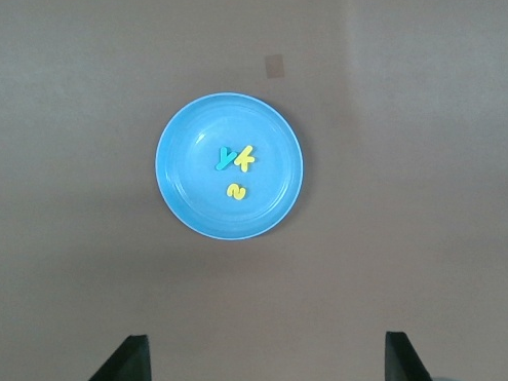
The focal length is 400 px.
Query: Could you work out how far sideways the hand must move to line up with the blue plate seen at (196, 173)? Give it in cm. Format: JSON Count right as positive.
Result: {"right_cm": -12.6}
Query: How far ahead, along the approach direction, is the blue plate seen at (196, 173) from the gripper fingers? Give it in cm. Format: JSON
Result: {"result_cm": 39.2}
